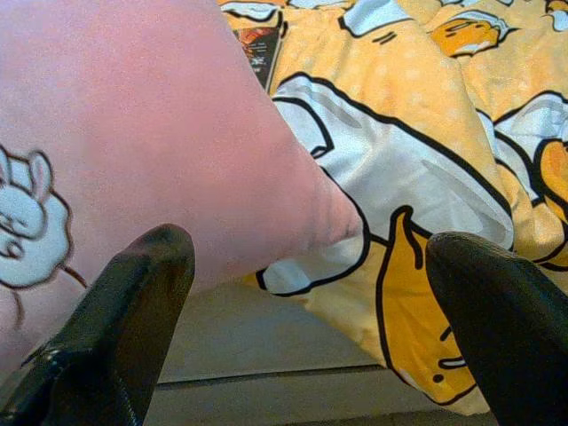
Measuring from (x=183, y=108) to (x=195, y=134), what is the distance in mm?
15

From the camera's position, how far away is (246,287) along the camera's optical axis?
36.1 centimetres

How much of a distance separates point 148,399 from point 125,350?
1.9 cm

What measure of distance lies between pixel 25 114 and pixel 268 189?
0.441 feet

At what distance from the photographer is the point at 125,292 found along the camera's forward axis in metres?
0.066

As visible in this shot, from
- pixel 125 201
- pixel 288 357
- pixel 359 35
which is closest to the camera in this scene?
pixel 125 201

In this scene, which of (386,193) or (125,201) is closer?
(125,201)

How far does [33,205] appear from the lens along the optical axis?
0.617 feet

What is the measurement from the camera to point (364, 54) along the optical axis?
35.5 cm

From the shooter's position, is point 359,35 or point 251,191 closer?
point 251,191

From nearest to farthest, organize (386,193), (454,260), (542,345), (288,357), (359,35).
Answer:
(542,345) < (454,260) < (386,193) < (359,35) < (288,357)

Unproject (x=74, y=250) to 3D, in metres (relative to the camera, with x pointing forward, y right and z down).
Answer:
(0.193, -0.109, 0.021)

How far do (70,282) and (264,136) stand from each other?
0.447 ft

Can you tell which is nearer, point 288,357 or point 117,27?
point 117,27

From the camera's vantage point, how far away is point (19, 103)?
0.185 meters

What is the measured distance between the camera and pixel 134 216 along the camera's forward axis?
0.640ft

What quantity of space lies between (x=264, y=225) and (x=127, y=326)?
0.178m

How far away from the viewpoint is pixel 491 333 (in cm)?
7.6

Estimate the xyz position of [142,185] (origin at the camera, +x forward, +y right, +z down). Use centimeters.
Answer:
(19.4, -7.4, -1.4)

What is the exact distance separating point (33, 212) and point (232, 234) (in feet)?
0.347

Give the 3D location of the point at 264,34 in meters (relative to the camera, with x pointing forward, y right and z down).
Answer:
(0.435, -0.021, -0.212)

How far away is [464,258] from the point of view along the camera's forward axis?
0.085 meters

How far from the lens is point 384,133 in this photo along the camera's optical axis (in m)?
0.307
